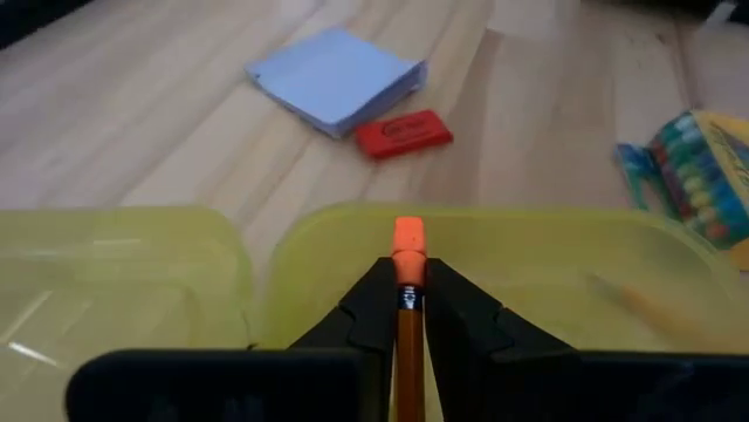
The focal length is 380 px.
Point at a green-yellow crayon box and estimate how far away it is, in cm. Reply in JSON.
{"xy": [702, 165], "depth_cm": 17.2}
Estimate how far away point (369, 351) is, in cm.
5.9
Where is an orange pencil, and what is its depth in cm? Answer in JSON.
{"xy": [409, 251], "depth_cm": 10.4}
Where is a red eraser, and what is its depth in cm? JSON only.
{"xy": [404, 131], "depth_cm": 19.4}
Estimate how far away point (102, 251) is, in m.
0.133
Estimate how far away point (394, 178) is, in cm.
18.3
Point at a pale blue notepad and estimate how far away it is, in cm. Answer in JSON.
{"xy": [341, 75], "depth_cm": 21.7}
